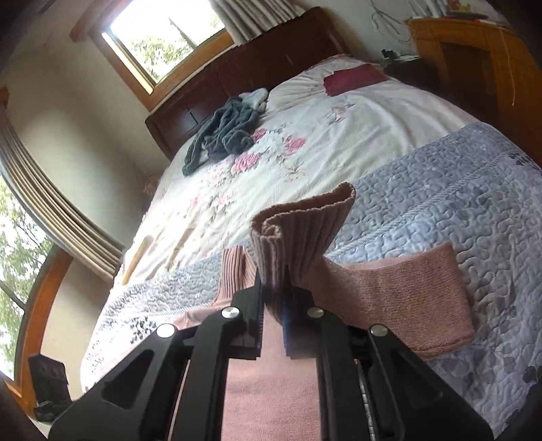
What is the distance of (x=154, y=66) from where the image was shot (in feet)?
4.213

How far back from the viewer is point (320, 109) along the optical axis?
30.80 inches

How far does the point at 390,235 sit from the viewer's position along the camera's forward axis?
0.965ft

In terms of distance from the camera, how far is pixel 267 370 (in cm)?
26.2

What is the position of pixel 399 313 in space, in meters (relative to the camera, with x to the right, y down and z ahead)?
(0.159, 0.115, 0.208)

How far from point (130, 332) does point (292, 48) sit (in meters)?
1.825

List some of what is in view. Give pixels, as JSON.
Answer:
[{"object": "ribbed cuff", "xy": [305, 231]}]

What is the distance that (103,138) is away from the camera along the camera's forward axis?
1.456 m

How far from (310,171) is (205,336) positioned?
1.757 ft

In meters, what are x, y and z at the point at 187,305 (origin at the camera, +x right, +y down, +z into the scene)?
(-0.237, 0.232, 0.511)

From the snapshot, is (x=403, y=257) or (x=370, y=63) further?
(x=370, y=63)

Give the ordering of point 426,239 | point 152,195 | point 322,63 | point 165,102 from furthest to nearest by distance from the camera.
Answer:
point 152,195
point 165,102
point 322,63
point 426,239

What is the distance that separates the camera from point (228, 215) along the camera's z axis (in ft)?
2.210

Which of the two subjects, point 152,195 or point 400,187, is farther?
point 152,195

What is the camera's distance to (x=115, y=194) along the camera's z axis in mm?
1500

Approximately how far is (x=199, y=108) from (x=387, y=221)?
1626mm

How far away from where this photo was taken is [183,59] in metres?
1.266

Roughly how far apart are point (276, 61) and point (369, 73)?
0.738 meters
